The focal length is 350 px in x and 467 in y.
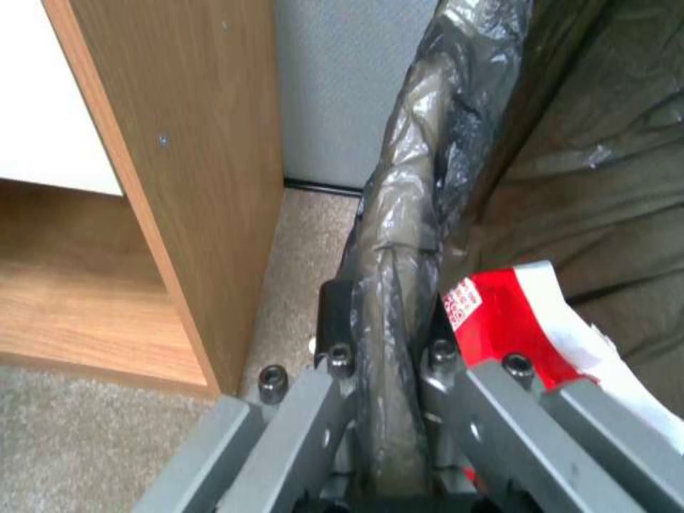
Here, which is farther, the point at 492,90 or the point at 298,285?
the point at 298,285

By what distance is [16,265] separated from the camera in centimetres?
42.4

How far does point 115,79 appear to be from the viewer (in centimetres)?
18.0

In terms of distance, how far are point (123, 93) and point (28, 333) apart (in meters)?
0.34

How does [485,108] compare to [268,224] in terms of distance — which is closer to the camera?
[485,108]

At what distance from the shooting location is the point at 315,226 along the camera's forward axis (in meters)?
0.58

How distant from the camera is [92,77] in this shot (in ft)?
0.55

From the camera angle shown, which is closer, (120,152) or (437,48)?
(437,48)

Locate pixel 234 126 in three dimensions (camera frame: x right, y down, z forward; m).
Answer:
(-0.110, -0.102, 0.358)

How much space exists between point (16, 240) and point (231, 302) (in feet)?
0.99

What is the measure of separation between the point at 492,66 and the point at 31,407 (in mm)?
549

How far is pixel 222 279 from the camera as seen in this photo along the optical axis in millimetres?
363

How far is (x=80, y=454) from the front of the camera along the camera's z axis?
39.8cm

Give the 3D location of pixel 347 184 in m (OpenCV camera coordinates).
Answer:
(0.010, -0.096, 0.612)

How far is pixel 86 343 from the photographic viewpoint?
1.280 feet

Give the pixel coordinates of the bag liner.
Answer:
(413, 186)

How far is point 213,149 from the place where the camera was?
312 mm

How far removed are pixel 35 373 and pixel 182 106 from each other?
0.38 metres
